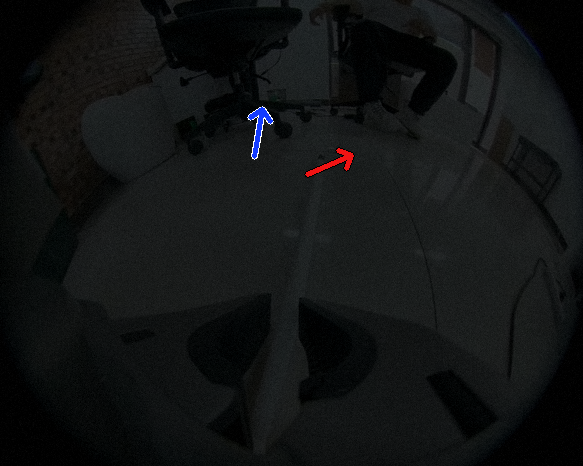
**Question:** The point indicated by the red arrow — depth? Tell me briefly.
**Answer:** 32.8 cm, roughly.

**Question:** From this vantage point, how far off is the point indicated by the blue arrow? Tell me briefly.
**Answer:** Approximately 43.3 cm.

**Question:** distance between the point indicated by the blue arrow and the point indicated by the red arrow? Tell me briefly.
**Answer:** 38.9 cm or so.

